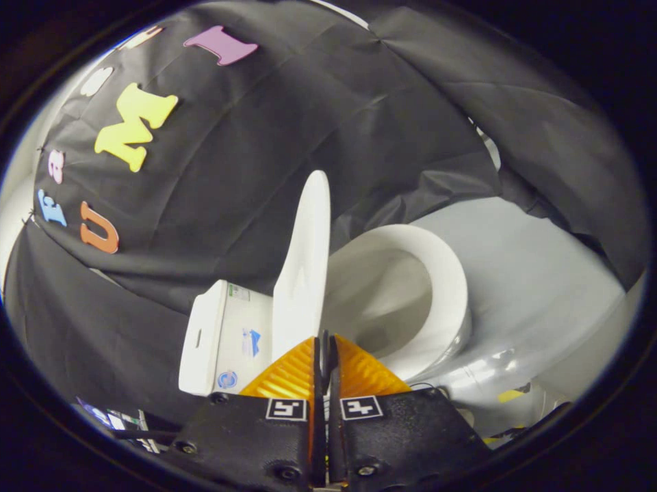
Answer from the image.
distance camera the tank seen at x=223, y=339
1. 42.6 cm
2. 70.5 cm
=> 1
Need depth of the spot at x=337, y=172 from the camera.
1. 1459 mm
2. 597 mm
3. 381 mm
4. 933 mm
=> 4
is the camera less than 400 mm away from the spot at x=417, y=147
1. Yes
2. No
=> 2
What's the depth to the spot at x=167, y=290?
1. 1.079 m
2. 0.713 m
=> 1
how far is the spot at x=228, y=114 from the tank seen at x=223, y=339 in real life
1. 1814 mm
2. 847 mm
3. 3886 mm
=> 2
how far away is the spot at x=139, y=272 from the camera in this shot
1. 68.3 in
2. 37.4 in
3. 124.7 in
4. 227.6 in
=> 2
